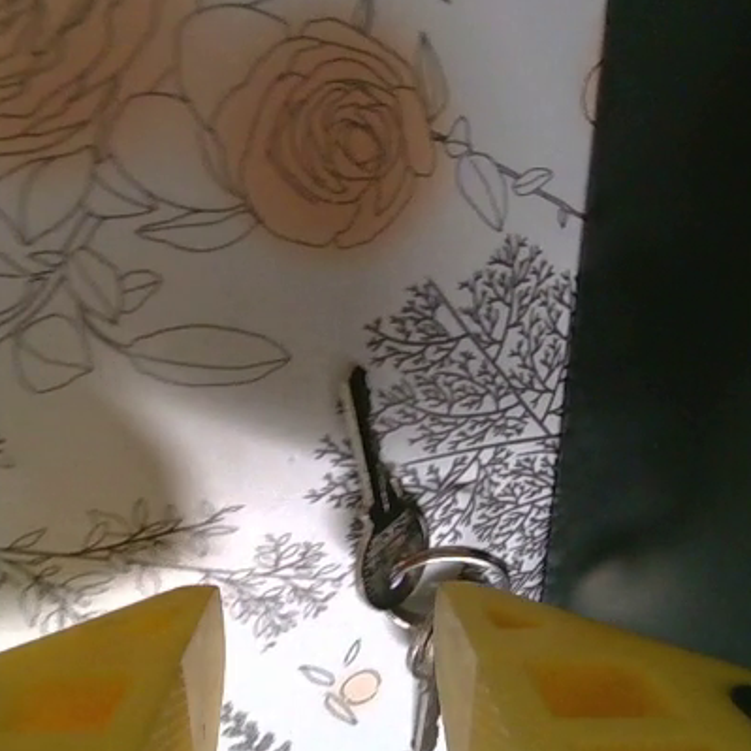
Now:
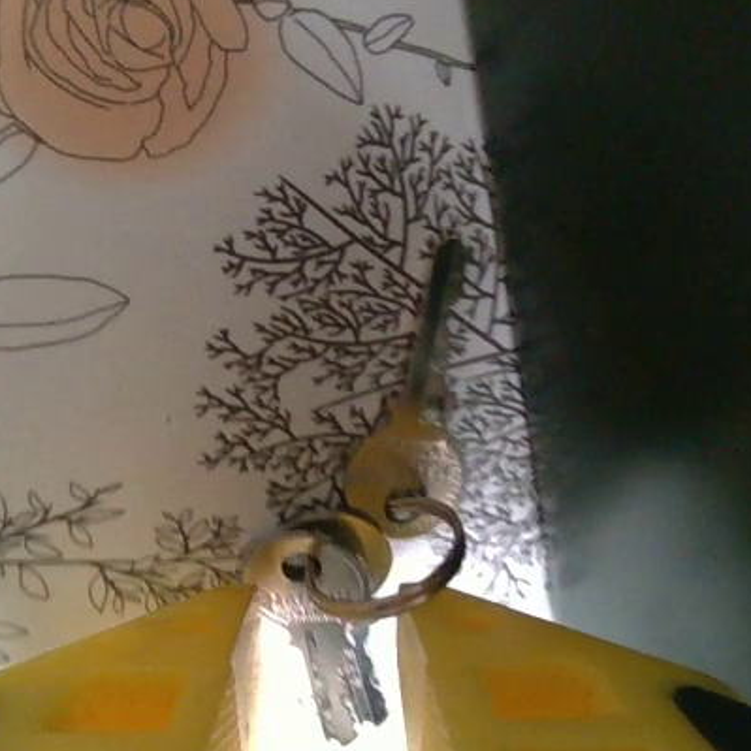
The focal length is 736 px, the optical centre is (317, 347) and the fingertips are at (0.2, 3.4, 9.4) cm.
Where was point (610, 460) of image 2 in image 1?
[607, 531]
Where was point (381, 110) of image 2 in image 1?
[512, 238]
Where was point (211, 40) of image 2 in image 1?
[408, 164]
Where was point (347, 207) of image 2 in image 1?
[469, 309]
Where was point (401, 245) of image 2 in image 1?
[499, 343]
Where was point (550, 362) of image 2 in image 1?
[582, 447]
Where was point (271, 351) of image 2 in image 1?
[385, 413]
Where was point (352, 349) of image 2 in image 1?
[443, 419]
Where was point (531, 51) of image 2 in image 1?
[631, 211]
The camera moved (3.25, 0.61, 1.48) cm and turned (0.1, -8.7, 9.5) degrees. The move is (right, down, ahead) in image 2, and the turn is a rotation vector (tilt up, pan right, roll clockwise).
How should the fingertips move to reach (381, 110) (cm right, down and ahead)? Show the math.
Same point in image 1: (512, 238)
Lens distortion: small
With the camera's turn undone = (512, 238) rotated by (-0.1, 8.7, -9.5) degrees = (615, 192)
Parallax in x = 615 - 381 = 234 px
Pixels from centre = 615 - 317 = 298 px
Depth = (focal length * move right - pixels from centre * move ahead) / parallax = (736 * 3.25 - 298 * 1.48) / 234 = (2392 - 441.04) / 234 = 1950.96 / 234 = 8.3 cm
Right of the camera = (x - centre x) * depth / focal length = (381 - 317) * 8.3 / 736 = 0.7 cm
Down from the camera = (y - centre y) * depth / focal length = (110 - 347) * 8.3 / 736 = -2.7 cm
Offset = (right, down, depth) - fingertips = (0.7, -2.7, 8.3) - (0.2, 3.4, 9.4) = (0.5, -6.1, -1.1) cm
Is that point where the fingertips would close? no
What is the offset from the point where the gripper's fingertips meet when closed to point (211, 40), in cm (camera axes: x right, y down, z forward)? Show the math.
Same point in image 1: (408, 164)
Lens distortion: small
With the camera's turn undone = (408, 164) rotated by (-0.1, 8.7, -9.5) degrees = (491, 138)
Parallax in x = 491 - 211 = 280 px
Pixels from centre = 491 - 317 = 174 px
Depth = (focal length * move right - pixels from centre * move ahead) / parallax = (736 * 3.25 - 174 * 1.48) / 280 = (2392 - 257.52) / 280 = 2134.48 / 280 = 7.6 cm
Right of the camera = (x - centre x) * depth / focal length = (211 - 317) * 7.6 / 736 = -1.1 cm
Down from the camera = (y - centre y) * depth / focal length = (40 - 347) * 7.6 / 736 = -3.2 cm
Offset = (right, down, depth) - fingertips = (-1.1, -3.2, 7.6) - (0.2, 3.4, 9.4) = (-1.3, -6.6, -1.8) cm
Is that point where the fingertips would close? no
